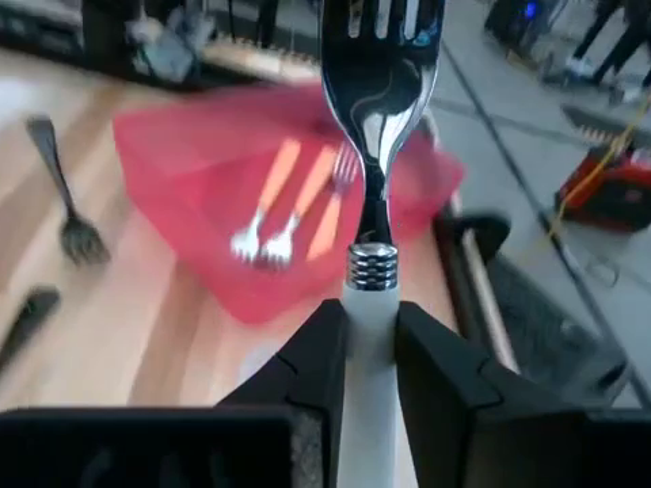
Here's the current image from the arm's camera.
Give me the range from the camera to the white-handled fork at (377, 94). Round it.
Looks like 4 inches.
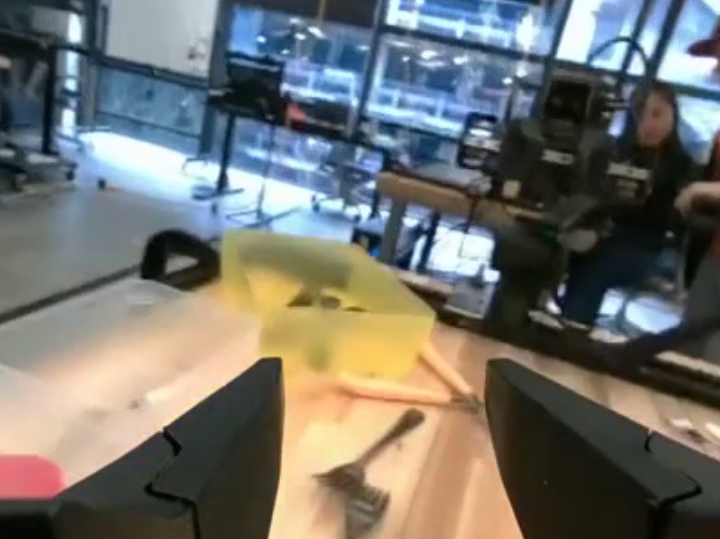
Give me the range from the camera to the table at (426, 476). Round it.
Looks like 17 inches.
